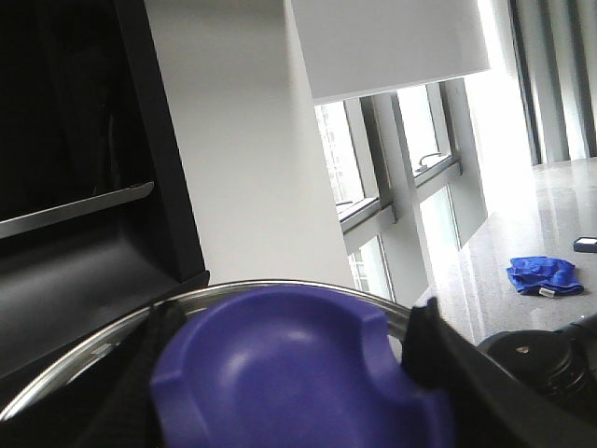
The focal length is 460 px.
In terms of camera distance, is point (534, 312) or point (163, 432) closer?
point (163, 432)

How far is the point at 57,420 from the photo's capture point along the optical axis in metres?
0.063

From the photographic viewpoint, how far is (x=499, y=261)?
1193mm

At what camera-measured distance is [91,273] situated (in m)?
0.412

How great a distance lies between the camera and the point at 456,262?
1.256 metres

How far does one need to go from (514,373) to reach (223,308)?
221mm

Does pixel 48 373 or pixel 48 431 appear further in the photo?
pixel 48 373

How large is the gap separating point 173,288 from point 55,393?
0.390 m

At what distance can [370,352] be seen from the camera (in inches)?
3.48

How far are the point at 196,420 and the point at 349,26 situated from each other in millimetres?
1153

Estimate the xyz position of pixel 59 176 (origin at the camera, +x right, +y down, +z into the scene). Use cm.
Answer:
(-21.0, -2.3, 40.4)

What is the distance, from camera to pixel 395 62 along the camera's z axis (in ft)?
4.371

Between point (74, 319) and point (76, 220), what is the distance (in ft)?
0.304

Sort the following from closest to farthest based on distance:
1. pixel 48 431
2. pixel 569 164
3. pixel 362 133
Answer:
pixel 48 431 → pixel 362 133 → pixel 569 164

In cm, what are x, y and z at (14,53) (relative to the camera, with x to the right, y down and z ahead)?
(-24.6, -12.9, 39.7)

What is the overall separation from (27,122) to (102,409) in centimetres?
40.0

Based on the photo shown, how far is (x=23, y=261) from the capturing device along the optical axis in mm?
376

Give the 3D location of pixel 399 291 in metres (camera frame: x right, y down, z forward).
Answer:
(0.406, 0.357, 1.852)

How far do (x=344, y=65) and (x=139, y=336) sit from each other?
107.1cm

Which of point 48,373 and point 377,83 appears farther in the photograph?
point 377,83

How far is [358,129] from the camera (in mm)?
1686

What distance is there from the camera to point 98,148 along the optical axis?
433mm

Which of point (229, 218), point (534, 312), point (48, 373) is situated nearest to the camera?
point (48, 373)
